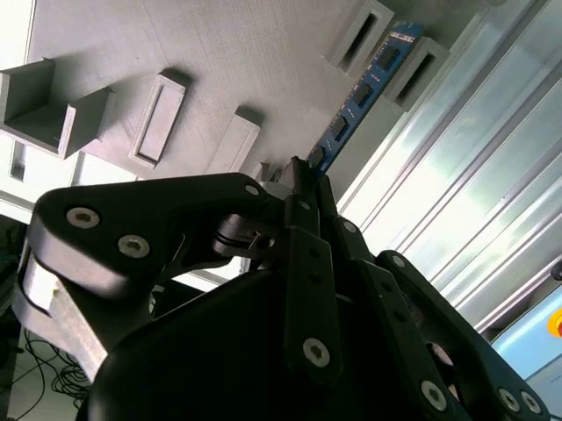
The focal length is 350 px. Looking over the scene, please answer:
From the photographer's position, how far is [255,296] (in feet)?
0.272

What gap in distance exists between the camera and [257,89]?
205 millimetres

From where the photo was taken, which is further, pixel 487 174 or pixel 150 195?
pixel 487 174

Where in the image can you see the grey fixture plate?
(220, 60)

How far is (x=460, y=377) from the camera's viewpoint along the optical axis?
89 millimetres

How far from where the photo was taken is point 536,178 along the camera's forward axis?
0.239m

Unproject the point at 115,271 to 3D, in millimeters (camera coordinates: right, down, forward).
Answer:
(-32, 13, 68)

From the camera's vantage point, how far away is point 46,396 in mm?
1629

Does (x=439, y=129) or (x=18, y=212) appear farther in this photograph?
(x=18, y=212)

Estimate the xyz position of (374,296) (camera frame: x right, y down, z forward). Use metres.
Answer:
(0.024, 0.023, 0.089)

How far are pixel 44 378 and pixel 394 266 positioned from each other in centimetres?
200.6

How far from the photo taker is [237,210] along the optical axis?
4.25 inches

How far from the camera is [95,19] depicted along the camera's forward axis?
187 mm

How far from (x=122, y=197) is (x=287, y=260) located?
0.045 m

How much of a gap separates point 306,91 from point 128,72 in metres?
0.104

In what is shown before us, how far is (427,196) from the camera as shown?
0.247 metres

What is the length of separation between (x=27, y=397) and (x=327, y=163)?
6.998 feet

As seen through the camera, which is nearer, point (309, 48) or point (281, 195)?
point (281, 195)
